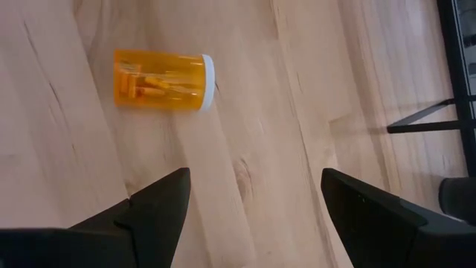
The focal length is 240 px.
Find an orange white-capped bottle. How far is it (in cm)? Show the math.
Position in the image: (162, 81)
Edges: (113, 77), (214, 83)
Span in pixels = √((214 − 113)² + (83 − 77)²) = 101 px
Real span ≈ 7.0 cm
Distance from the camera = focal length × real span / span in pixels = 240 × 7.0 / 101 = 16.6 cm
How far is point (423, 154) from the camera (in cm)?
39.1
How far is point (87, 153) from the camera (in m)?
0.171
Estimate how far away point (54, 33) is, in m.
0.166
